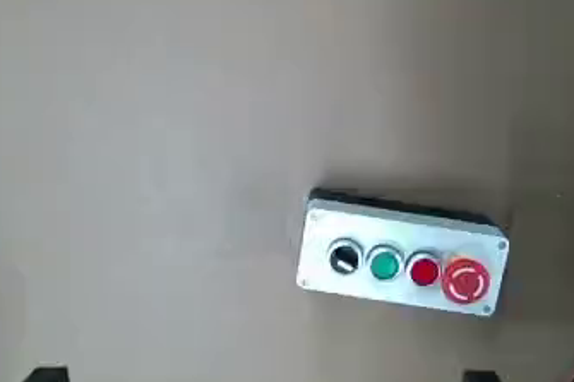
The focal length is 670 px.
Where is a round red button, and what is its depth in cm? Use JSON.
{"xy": [465, 276], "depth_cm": 53.6}
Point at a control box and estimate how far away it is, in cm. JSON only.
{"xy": [365, 249], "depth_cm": 55.1}
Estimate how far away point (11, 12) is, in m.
0.582
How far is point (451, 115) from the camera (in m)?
0.596
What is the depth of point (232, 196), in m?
0.615
